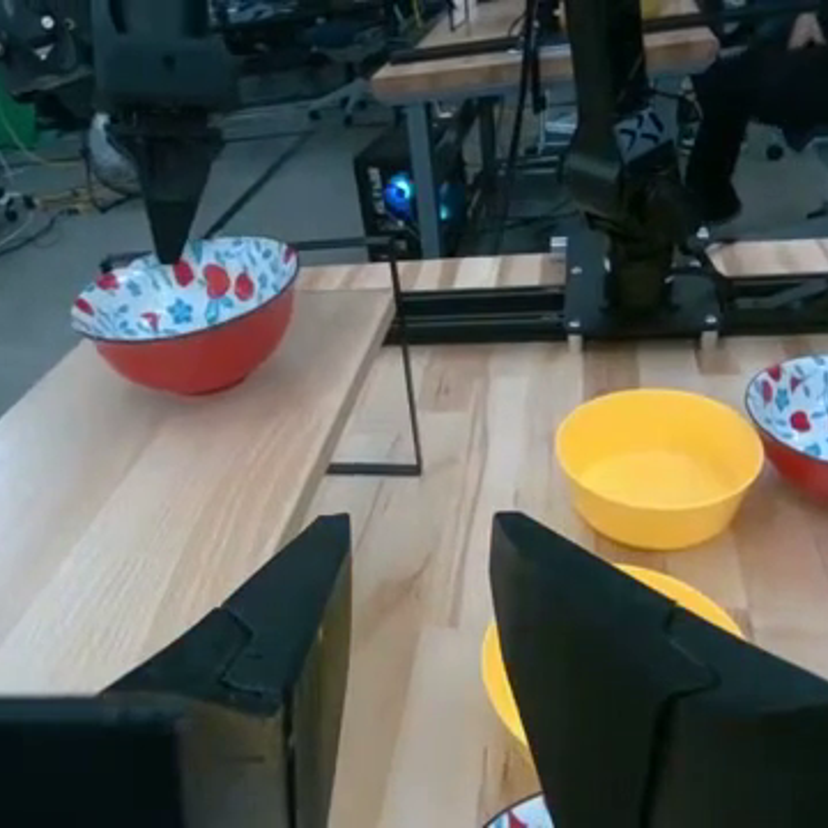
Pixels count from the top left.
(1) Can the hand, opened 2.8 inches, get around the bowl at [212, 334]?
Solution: no
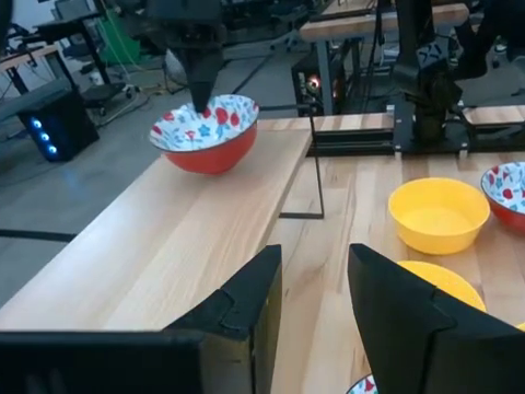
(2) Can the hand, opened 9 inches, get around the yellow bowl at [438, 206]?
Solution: yes
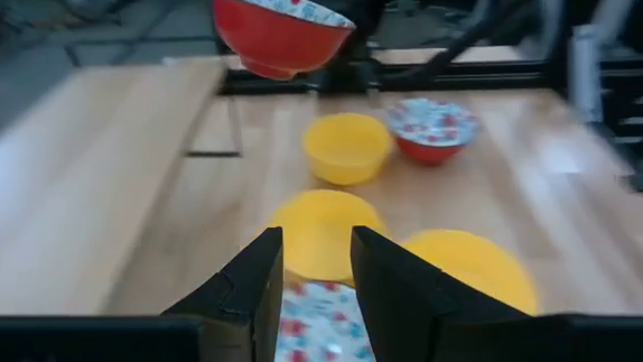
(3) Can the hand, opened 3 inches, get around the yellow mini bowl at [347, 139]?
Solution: no
